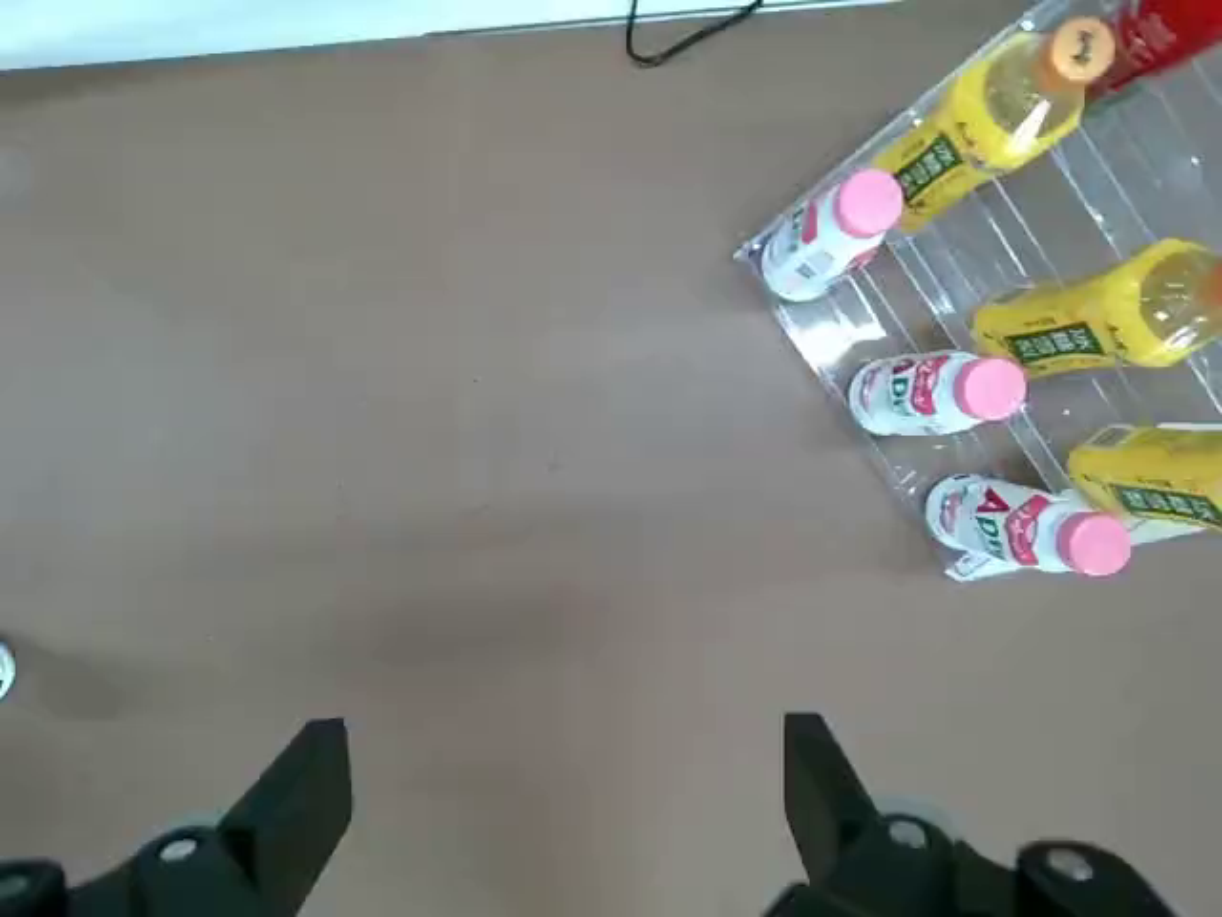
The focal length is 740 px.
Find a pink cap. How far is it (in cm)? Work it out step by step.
Location: (867, 199)
Opposite edges: (868, 169), (868, 237)
Span in the image = 237 − 169 = 68 px
Actual span ≈ 4.1 cm
Depth = focal length × actual span ÷ span in the image = 740 × 4.1 ÷ 68 = 44.6 cm
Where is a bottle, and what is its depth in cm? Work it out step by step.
Location: (951, 390)
Opposite edges: (937, 352), (937, 434)
Span in the image = 434 − 352 = 82 px
Actual span ≈ 5.7 cm
Depth = focal length × actual span ÷ span in the image = 740 × 5.7 ÷ 82 = 51.4 cm
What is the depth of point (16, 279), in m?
0.654
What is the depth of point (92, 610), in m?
0.669
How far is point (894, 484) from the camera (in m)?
0.663
